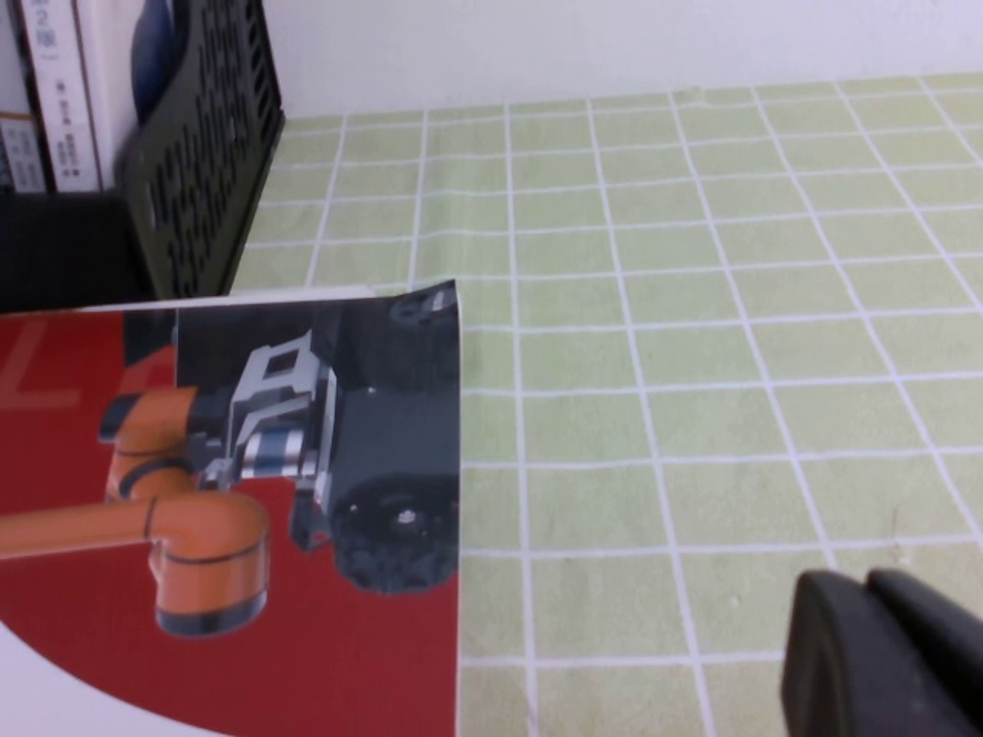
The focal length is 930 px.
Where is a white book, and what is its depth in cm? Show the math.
Pixel: (56, 37)
Edges: (38, 99), (85, 91)
Span in the image = √((85 - 38)² + (99 - 91)²) = 48 px
Real span ≈ 1.5 cm
Depth = focal length · real span / span in the image = 930 · 1.5 / 48 = 29.1 cm
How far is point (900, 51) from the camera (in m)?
0.534
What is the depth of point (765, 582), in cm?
29.4
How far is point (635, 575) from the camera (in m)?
0.297
